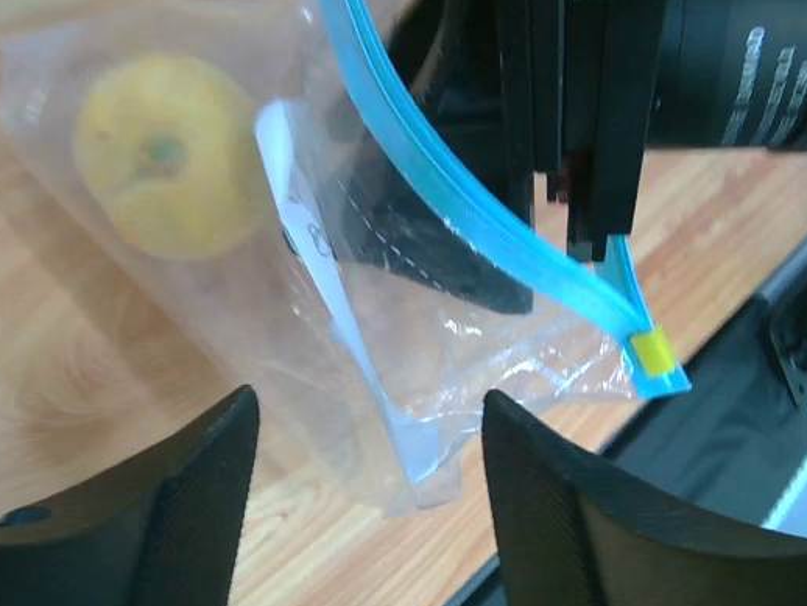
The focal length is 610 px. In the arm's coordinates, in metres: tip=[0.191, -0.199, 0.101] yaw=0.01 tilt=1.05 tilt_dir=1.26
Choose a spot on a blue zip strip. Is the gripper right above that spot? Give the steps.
Blue zip strip: pixel (354, 45)
Where the gripper would land: (253, 399)
Offset right in the image ≈ -0.019 m, ignoring height (the point only appears right of the landing spot because of the viewpoint)
Offset up in the image ≈ 0.073 m
Image right, in the arm's axes = (cos(yaw), sin(yaw)) = (cos(0.01), sin(0.01)) = (1.000, 0.010)
Image up, in the arm's axes = (-sin(yaw), cos(yaw)) = (-0.010, 1.000)
Move = offset right · image right + offset up · image up = -0.019 · (1.000, 0.010) + 0.073 · (-0.010, 1.000) = (-0.020, 0.073) m
Target = tip + move = (0.191, -0.199) + (-0.020, 0.073) = (0.171, -0.126) m
Distance to move = √((-0.020)² + 0.073²) = 0.076 m
Lined up (within 0.02 m)? 0.076 ≥ 0.02, so no
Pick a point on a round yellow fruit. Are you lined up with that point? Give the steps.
Round yellow fruit: pixel (167, 155)
Where the gripper would land: (253, 399)
Offset right in the image ≈ -0.036 m
Offset up in the image ≈ 0.087 m
Image right, in the arm's axes = (cos(yaw), sin(yaw)) = (cos(0.01), sin(0.01)) = (1.000, 0.010)
Image up, in the arm's axes = (-sin(yaw), cos(yaw)) = (-0.010, 1.000)
Move = offset right · image right + offset up · image up = -0.036 · (1.000, 0.010) + 0.087 · (-0.010, 1.000) = (-0.037, 0.087) m
Target = tip + move = (0.191, -0.199) + (-0.037, 0.087) = (0.154, -0.112) m
Distance to move = √((-0.037)² + 0.087²) = 0.095 m
Lined up (within 0.02 m)? 0.095 ≥ 0.02, so no
